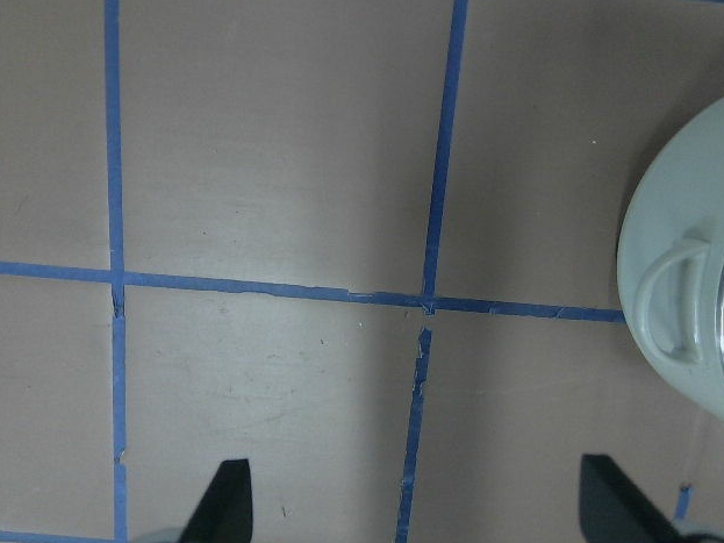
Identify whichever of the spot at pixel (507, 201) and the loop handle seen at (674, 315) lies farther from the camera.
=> The spot at pixel (507, 201).
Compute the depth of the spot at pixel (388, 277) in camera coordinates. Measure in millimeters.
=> 414 mm.
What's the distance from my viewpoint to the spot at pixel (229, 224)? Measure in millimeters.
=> 406 mm.
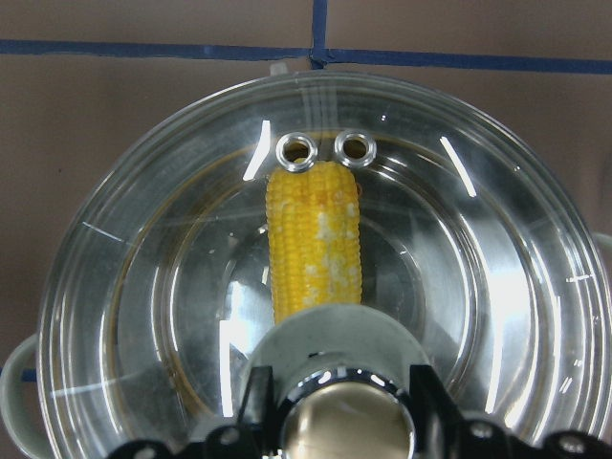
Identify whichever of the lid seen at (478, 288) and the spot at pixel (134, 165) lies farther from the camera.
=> The lid seen at (478, 288).
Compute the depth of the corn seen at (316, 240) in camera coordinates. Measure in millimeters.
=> 229 mm.
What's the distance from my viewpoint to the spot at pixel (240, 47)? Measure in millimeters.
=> 317 mm.
